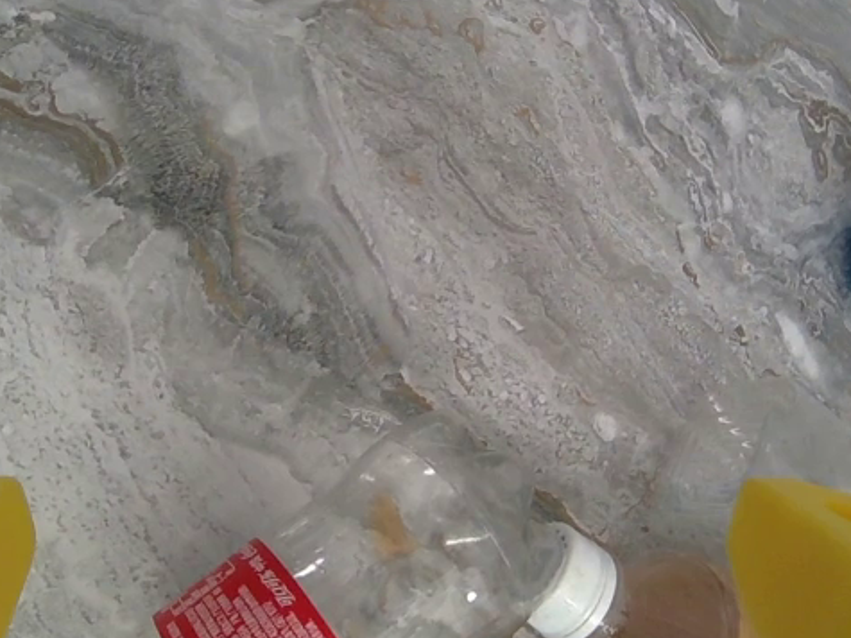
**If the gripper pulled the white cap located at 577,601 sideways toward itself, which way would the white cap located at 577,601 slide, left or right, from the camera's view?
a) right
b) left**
b

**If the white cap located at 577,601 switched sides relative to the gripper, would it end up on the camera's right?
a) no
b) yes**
a

